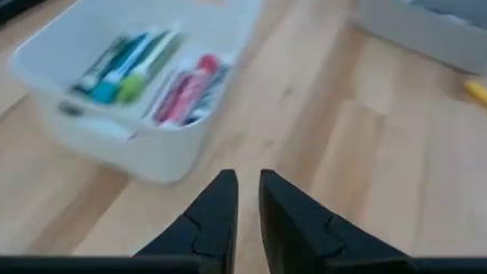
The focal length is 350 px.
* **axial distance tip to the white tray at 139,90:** 222 mm.
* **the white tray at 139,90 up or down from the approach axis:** Down.
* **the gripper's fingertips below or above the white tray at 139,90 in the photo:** Below.
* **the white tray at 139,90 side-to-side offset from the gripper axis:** 83 mm left.
